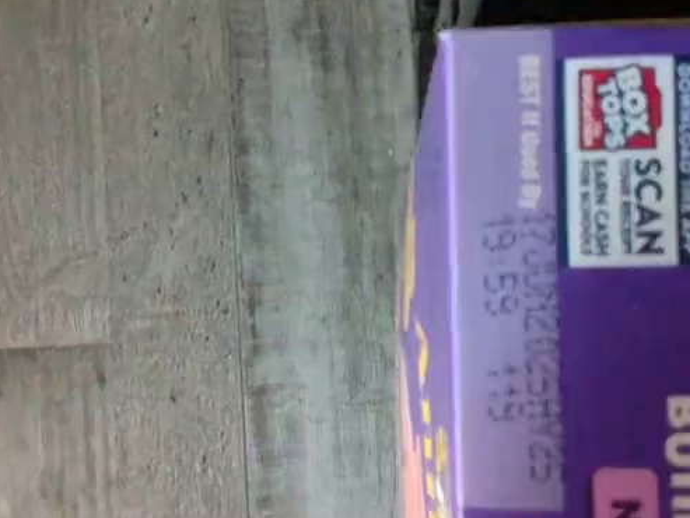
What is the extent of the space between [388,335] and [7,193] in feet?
0.594

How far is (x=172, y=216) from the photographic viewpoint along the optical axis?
0.382 m

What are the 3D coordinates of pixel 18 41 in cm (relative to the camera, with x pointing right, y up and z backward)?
(-14.6, 9.7, -38.6)

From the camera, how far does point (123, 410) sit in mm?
377

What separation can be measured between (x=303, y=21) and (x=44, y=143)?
0.128 m

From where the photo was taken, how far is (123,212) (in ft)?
1.254

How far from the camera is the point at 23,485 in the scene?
14.77 inches

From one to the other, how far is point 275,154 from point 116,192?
0.073 meters

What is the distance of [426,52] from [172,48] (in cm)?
11.4

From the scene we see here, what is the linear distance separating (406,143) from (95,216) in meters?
0.143

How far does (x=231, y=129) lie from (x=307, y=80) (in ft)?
0.134

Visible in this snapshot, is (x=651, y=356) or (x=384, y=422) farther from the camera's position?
(x=384, y=422)

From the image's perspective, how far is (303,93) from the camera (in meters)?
0.386

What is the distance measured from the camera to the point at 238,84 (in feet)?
1.265

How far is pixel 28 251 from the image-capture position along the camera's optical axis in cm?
38.1

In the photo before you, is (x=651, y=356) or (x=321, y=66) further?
(x=321, y=66)

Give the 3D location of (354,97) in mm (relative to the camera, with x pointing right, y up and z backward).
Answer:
(5, 73, -386)

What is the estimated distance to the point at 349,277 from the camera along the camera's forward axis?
0.381 m

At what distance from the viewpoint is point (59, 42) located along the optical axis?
38.6 centimetres

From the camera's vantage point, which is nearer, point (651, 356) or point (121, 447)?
point (651, 356)

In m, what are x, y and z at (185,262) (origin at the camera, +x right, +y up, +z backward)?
(-0.072, -0.002, -0.381)
